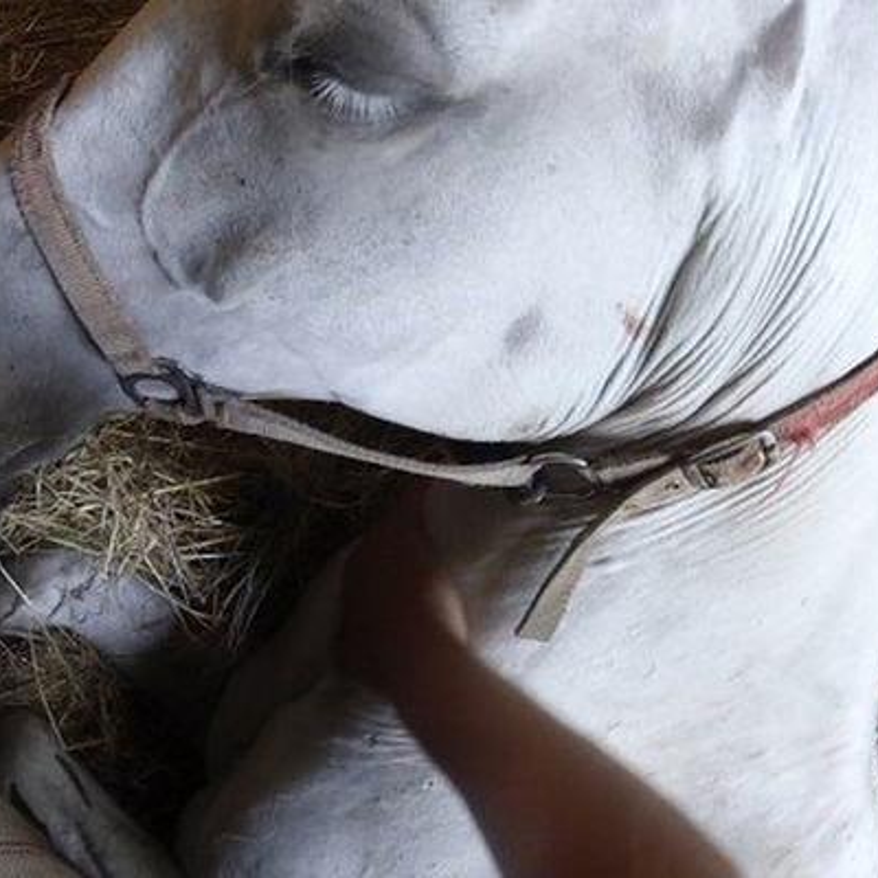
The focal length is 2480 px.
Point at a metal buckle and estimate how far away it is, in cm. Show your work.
Position in the image: (167, 389)
Edges: (119, 378), (203, 400)
Size in the image = sqrt((203 - 119)^2 + (400 - 378)^2) = 87 px
True size ≈ 5.5 cm
Distance = focal length * true size / size in the image = 2480 * 5.5 / 87 = 156.8 cm
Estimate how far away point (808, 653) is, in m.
1.635
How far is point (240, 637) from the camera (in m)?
2.042
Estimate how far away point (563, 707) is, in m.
1.697
